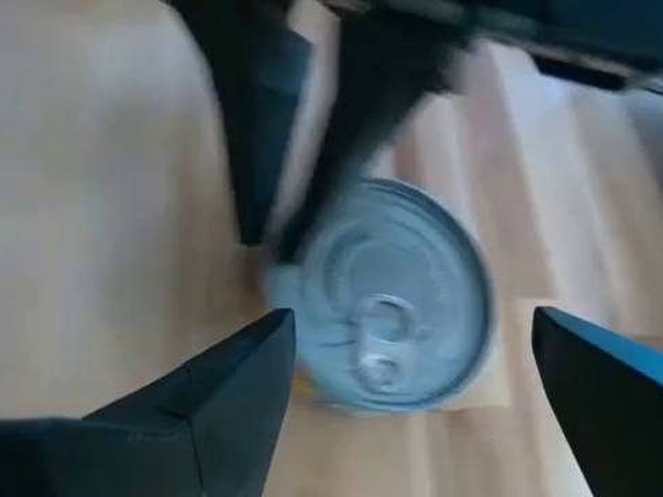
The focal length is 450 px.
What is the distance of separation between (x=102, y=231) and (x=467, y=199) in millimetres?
164

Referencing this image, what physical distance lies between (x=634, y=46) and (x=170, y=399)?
10.3 centimetres

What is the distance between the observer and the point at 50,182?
16.7cm

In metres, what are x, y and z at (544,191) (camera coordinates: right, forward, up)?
(0.125, 0.250, 0.034)

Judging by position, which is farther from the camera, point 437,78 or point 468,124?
point 468,124

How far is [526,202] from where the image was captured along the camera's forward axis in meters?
0.24

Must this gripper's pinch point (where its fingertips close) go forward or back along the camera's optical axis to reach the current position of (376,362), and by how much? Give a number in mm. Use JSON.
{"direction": "forward", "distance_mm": 40}

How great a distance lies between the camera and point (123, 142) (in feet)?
0.59

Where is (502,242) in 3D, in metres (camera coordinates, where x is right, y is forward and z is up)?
(0.088, 0.224, 0.003)

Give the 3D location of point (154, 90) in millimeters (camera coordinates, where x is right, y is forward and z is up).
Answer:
(-73, 195, 66)

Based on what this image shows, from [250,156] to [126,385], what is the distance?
0.08m

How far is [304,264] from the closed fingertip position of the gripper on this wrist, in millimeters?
57

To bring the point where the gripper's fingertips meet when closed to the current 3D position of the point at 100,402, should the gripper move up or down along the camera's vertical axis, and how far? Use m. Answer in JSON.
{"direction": "down", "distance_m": 0.029}

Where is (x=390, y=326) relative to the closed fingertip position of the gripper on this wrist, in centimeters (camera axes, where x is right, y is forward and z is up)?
(-0.1, 4.6, -0.8)

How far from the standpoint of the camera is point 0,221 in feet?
0.52

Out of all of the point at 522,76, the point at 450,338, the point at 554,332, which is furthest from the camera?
the point at 522,76

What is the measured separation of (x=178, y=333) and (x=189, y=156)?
0.07 meters

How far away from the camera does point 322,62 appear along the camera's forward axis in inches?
9.55

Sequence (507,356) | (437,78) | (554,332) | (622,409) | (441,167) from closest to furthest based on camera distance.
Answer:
1. (622,409)
2. (554,332)
3. (437,78)
4. (507,356)
5. (441,167)

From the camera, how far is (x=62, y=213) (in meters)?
0.16

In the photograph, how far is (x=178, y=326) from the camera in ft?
0.53

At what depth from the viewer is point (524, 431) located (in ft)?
0.61

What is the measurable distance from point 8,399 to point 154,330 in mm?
42

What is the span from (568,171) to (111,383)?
262 mm

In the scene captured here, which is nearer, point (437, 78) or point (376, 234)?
point (437, 78)

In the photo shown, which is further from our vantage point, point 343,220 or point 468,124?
point 468,124

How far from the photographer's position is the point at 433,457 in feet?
0.55
